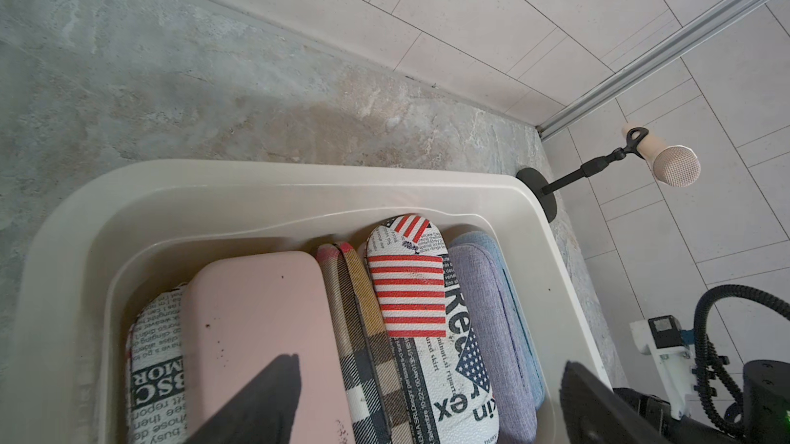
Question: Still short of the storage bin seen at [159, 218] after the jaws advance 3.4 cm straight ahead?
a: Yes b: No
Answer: a: Yes

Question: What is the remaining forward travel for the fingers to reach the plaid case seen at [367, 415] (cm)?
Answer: 5 cm

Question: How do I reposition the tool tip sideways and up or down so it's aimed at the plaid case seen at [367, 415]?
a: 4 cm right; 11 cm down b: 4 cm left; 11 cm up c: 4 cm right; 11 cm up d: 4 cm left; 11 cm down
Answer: d: 4 cm left; 11 cm down

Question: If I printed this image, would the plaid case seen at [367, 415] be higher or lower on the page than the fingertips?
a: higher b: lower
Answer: b: lower

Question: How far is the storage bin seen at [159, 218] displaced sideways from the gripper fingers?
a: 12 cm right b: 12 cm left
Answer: b: 12 cm left

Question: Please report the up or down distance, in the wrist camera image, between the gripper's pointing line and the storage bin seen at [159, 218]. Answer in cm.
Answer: 1 cm up

